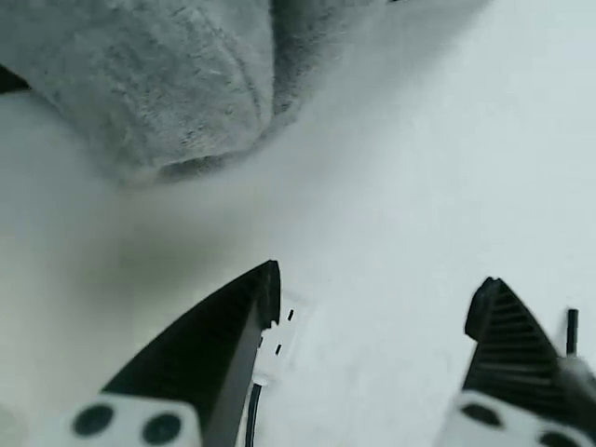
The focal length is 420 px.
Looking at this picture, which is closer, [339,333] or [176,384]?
[176,384]

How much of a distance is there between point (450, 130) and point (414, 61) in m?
0.060

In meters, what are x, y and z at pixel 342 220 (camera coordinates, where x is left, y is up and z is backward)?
(-0.035, -0.001, -0.298)

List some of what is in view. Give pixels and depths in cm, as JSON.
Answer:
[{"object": "small white socket", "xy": [278, 339], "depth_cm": 28.9}]

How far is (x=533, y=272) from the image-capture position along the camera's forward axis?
264mm

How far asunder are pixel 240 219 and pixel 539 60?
23.8 centimetres

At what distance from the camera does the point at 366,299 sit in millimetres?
282

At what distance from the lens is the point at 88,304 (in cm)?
33.0

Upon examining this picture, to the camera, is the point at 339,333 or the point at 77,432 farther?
the point at 339,333

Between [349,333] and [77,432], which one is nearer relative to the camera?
[77,432]

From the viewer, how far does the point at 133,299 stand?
1.057 ft

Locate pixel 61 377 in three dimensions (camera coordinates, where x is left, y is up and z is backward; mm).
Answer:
(173, -120, -319)

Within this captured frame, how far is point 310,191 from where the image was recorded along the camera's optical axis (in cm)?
30.8

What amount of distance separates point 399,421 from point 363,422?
0.071ft

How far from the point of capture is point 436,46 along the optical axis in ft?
1.025

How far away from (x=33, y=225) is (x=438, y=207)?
1.058 ft

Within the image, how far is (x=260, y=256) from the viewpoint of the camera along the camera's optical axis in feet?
1.002

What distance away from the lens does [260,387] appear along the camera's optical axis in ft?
0.929
